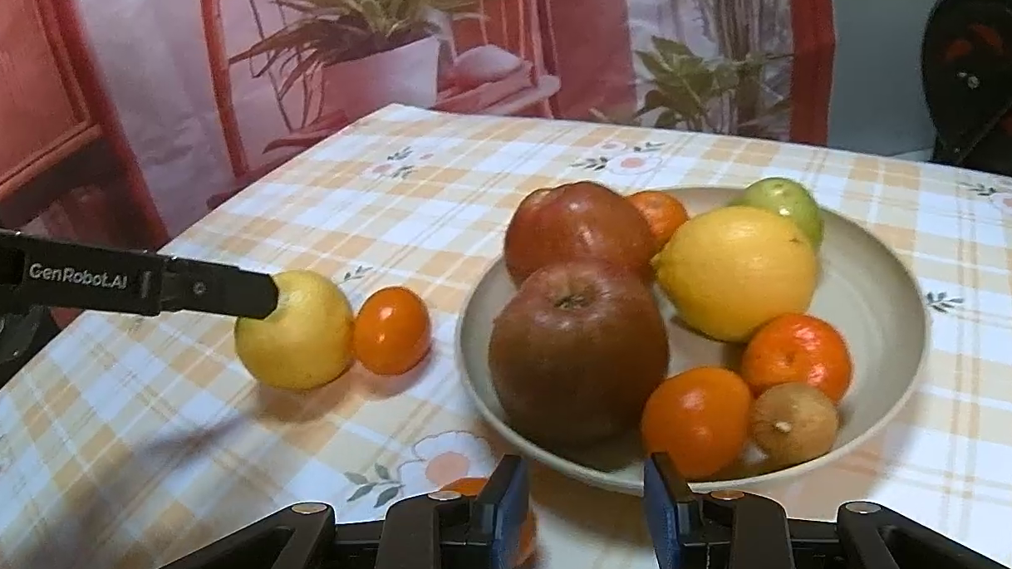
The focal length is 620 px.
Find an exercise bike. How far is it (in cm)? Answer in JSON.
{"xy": [1011, 43], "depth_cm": 90.7}
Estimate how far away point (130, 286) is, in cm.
14.7
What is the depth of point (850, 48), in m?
1.23
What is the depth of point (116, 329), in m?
0.36
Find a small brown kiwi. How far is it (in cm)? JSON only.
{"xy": [794, 422], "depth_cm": 17.5}
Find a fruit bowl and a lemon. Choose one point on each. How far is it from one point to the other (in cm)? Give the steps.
Fruit bowl: at (868, 294), depth ≈ 25.9 cm
Lemon: at (734, 268), depth ≈ 22.4 cm
Offset across the image ≈ 7.3 cm
Depth offset = 25.9 - 22.4 = 3.5 cm
Total distance = √(offset across the image² + depth offset²) = √(7.3² + 3.5²) = 8.1 cm
